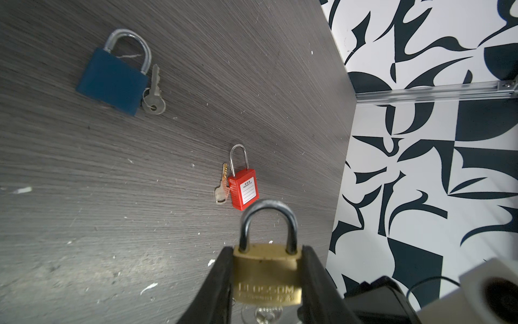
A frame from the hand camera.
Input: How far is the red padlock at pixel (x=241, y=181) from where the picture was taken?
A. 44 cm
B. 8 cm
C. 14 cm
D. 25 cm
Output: D.
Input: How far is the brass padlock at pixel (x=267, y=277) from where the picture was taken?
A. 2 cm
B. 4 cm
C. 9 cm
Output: C.
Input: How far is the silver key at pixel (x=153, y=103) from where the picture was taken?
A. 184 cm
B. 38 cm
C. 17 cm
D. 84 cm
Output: C.
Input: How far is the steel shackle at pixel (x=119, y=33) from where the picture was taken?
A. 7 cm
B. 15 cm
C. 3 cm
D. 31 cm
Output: B.
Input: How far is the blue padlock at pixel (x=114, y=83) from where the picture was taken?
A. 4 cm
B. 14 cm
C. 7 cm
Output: B.
